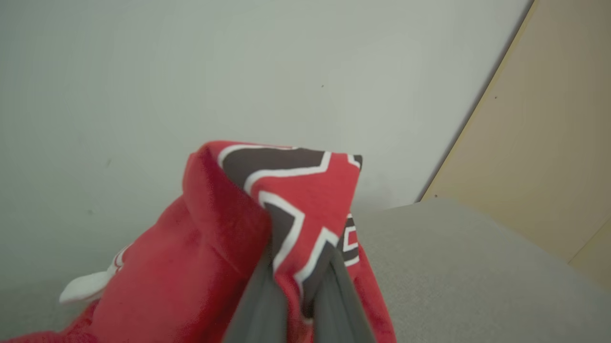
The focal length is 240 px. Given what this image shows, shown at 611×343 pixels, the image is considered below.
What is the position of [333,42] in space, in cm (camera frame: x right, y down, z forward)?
(5.6, -27.6, 42.8)

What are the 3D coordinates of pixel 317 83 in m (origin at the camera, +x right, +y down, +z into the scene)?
(0.028, -0.211, 0.457)

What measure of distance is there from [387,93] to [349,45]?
0.170 meters

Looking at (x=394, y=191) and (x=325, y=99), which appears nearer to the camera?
(x=325, y=99)

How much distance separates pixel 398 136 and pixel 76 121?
27.45 inches

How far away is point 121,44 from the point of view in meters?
0.287

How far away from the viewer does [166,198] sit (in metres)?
0.426

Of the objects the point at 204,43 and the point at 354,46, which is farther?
the point at 354,46

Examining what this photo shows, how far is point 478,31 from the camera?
0.600m

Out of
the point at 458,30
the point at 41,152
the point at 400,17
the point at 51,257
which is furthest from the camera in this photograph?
the point at 458,30

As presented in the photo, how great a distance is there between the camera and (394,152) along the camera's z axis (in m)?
0.708

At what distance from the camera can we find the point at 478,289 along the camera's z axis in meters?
0.302

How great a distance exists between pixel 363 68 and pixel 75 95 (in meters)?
0.490

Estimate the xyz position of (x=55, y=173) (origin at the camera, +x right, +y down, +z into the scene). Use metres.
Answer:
(-0.356, -0.024, 0.319)

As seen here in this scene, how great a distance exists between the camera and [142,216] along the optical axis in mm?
421

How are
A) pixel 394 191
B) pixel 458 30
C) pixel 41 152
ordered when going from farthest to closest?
1. pixel 394 191
2. pixel 458 30
3. pixel 41 152

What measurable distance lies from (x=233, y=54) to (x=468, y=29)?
0.617 meters

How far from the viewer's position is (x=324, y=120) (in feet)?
1.681

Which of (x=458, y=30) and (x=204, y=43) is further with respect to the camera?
(x=458, y=30)

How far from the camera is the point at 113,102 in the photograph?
0.314 m

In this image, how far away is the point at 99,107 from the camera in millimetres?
308

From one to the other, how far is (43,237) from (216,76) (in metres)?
0.377

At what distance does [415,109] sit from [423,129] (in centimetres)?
10.6
